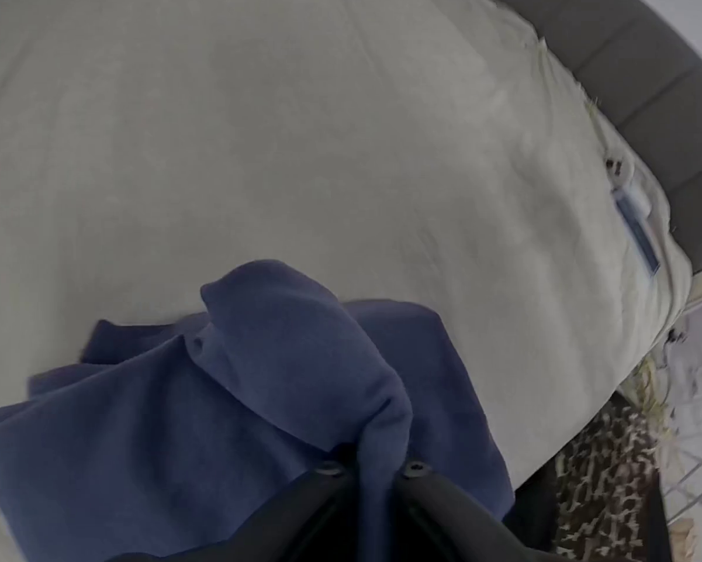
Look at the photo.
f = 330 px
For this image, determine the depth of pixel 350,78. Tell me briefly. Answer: Close to 28.5 centimeters.
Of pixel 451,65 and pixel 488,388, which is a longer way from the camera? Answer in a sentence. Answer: The more distant is pixel 451,65.
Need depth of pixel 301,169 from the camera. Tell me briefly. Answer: Somewhere near 22.4 centimeters.
